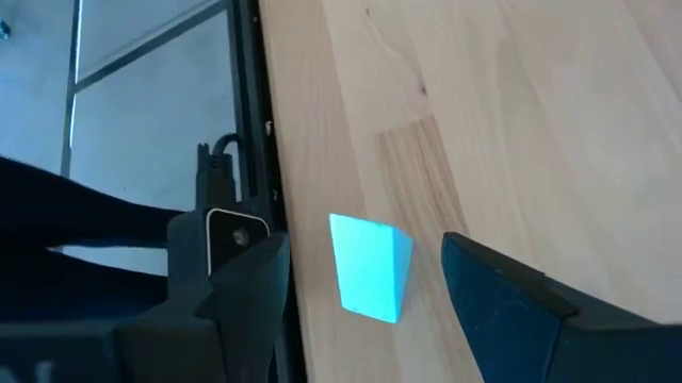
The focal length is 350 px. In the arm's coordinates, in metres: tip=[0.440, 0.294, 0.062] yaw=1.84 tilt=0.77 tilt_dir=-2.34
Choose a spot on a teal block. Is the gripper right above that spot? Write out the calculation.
Teal block: at (370, 267)
Where the gripper would land: (423, 264)
Error right in the image ≈ -0.018 m
Error up in the image ≈ -0.002 m
Image right, in the arm's axes = (cos(yaw), sin(yaw)) = (cos(1.84), sin(1.84)) = (-0.266, 0.964)
Image up, in the arm's axes = (-sin(yaw), cos(yaw)) = (-0.964, -0.266)
Move = error right × image right + error up × image up = -0.018 × (-0.266, 0.964) + (-0.002) × (-0.964, -0.266) = (0.007, -0.017) m
New position = tip + move = (0.440, 0.294) + (0.007, -0.017) = (0.447, 0.277) m
Length of the move = √(0.007² + (-0.017)²) = 0.018 m
Lined up (within 0.02 m)? 0.018 < 0.02, so yes
